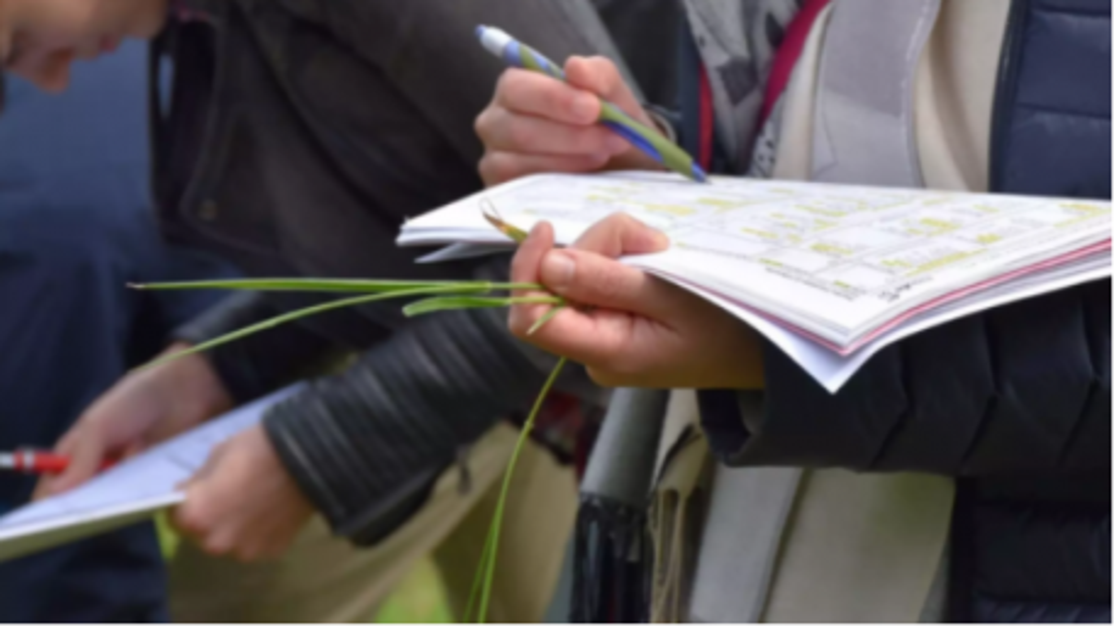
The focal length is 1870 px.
- Can you estimate how long the open booklet at x=810, y=252 is (m)? Reply in plain English.
- My estimate is 0.266 meters.
- How wide is the blue and white pen at x=605, y=110 from the gripper's point of view (m)? Reply in plain English.
- About 0.010 meters across.
- Tell me: the open booklet at x=810, y=252 or the blue and white pen at x=605, y=110, which is nearer the camera? Reply in plain English.
- The nearer one is the open booklet.
